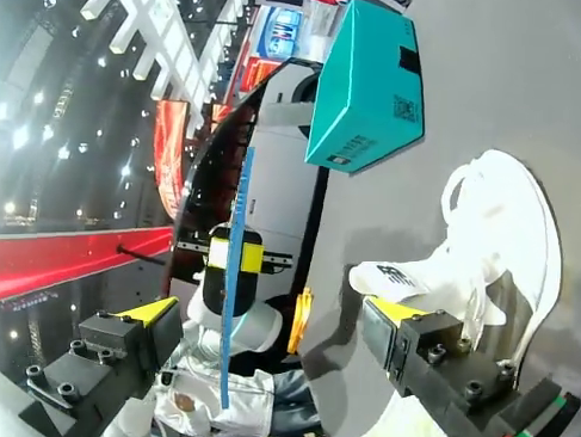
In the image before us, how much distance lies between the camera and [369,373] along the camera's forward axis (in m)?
0.360

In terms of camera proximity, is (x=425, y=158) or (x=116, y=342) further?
(x=425, y=158)

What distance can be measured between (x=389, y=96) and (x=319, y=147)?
22.3 centimetres

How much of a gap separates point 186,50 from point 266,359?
26.269ft

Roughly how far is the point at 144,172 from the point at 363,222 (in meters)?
7.027

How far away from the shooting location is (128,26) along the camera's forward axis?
12.411ft

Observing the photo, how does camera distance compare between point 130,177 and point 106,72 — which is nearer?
point 106,72

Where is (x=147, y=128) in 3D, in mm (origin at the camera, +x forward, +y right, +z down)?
(5934, -3964, -2529)

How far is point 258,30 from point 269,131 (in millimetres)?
5842

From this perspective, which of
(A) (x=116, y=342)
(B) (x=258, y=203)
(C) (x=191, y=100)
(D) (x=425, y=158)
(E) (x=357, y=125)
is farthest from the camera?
(C) (x=191, y=100)

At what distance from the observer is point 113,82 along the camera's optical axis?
4.280 meters

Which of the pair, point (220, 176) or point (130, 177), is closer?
point (220, 176)

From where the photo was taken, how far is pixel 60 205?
3683mm

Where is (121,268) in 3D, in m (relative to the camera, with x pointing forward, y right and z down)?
(5.678, -4.573, 1.391)

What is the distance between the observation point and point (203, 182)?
2.569 metres

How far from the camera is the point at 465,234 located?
0.510 feet

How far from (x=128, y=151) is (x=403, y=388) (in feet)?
23.253

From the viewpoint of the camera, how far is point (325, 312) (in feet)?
2.217

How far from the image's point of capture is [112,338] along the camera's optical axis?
0.187 ft

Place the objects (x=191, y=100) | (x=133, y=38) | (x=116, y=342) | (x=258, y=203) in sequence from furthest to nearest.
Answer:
(x=191, y=100), (x=133, y=38), (x=258, y=203), (x=116, y=342)

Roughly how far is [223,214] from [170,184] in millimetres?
4175

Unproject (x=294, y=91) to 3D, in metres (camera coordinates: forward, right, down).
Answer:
(2.618, 0.063, -1.437)

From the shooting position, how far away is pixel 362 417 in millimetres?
316
